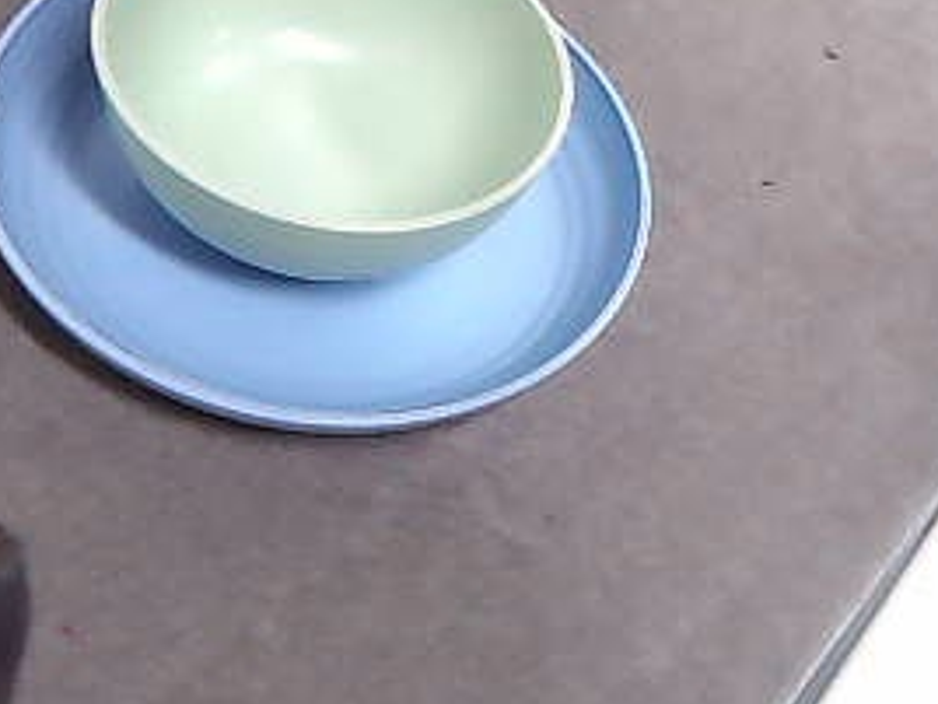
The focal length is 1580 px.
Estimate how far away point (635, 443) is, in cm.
46.9
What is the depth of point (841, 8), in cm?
63.7
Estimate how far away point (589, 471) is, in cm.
45.8
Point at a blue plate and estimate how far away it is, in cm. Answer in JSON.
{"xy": [428, 344], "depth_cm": 46.2}
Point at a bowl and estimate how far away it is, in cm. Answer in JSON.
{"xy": [334, 82], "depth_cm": 51.2}
